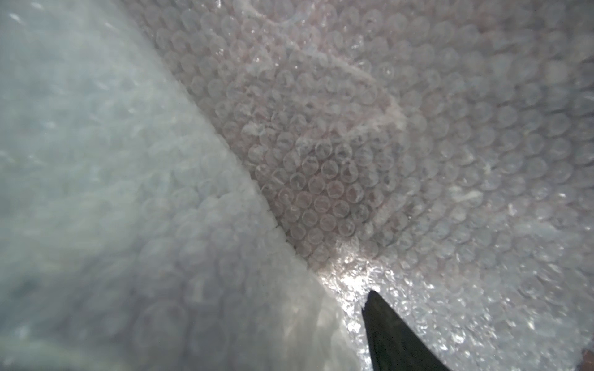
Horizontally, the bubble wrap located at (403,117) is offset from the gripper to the right.
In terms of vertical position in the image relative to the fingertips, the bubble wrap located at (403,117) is further up.
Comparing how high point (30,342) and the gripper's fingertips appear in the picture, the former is lower.
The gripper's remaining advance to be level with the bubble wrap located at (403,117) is 4.1 centimetres.
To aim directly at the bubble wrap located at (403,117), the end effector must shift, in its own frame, up.
